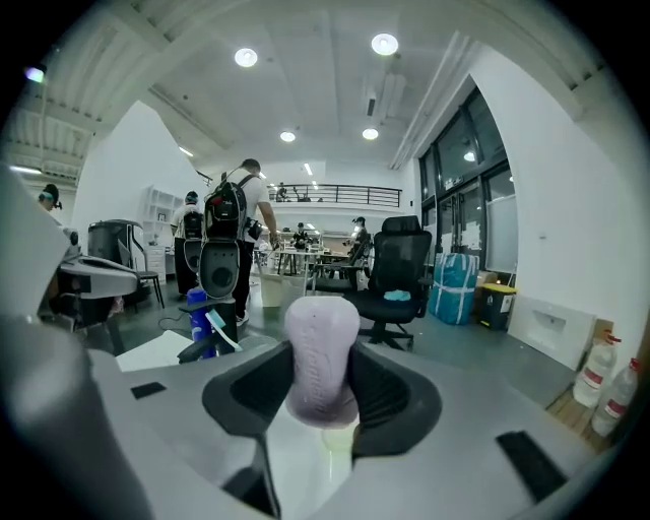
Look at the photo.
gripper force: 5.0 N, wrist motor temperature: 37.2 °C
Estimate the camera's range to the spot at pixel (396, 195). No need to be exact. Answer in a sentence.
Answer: That's 5.2 meters.
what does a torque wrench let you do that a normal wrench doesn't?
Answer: it lets you tighten a bolt to a specific torque.
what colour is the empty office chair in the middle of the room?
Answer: the office chair is black.
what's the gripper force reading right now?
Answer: 5.0 N
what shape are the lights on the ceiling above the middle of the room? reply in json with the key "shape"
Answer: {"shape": "round"}
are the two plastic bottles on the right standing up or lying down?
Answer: standing upright
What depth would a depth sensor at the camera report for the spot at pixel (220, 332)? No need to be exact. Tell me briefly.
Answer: 0.2 meters from the camera.
